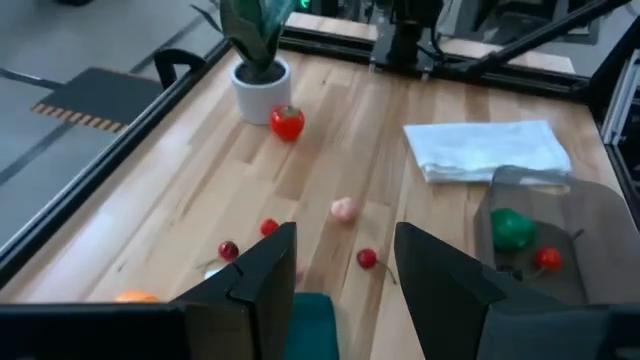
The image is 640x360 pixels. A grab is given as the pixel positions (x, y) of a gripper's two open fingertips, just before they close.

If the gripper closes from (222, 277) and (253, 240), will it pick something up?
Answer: No

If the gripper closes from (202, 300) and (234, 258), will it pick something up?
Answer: No

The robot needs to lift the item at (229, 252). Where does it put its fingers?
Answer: [[206, 256], [252, 248]]

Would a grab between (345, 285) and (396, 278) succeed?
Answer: No

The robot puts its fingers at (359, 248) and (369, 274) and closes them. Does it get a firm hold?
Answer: Yes

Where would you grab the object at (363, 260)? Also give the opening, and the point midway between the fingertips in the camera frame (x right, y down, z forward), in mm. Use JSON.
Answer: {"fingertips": [[348, 254], [384, 266]], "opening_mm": 45, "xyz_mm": [53, 94, 391]}

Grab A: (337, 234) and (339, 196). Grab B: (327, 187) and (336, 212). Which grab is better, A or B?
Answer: A

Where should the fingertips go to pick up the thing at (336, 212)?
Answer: [[324, 225], [359, 202]]

